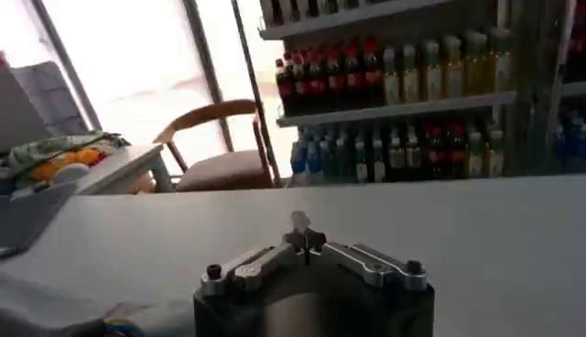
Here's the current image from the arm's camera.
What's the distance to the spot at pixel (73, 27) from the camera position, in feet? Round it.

7 feet

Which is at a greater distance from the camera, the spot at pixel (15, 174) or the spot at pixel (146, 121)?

the spot at pixel (146, 121)

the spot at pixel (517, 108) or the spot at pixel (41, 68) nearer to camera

the spot at pixel (517, 108)

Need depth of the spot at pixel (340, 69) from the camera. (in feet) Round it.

4 feet

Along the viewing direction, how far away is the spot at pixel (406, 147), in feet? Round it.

4 feet

